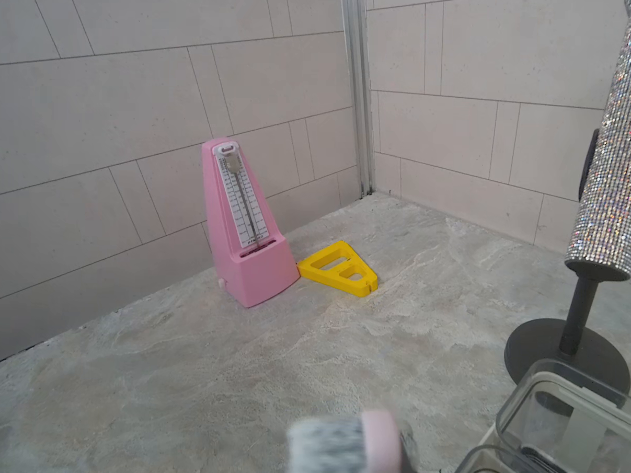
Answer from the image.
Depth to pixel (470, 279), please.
Estimated at 19 inches.

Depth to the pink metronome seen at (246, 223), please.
Estimated at 20 inches.

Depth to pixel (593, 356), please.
Estimated at 12 inches.

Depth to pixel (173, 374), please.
Estimated at 17 inches.

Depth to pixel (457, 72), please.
Estimated at 21 inches.

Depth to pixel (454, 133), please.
Estimated at 23 inches.

